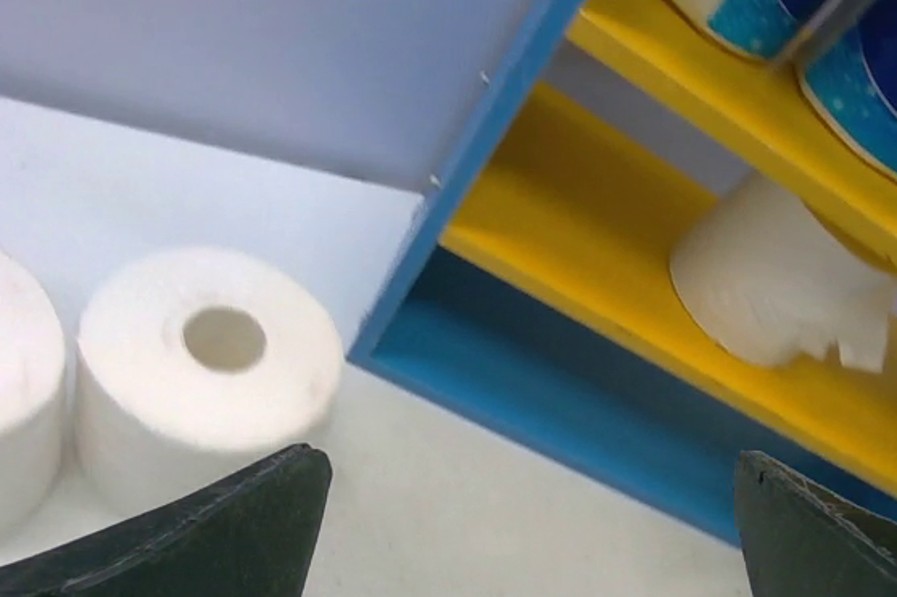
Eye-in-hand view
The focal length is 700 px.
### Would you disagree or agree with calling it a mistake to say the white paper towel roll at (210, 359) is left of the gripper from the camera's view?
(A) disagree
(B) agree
(A)

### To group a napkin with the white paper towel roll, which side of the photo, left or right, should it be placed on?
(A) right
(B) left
(B)

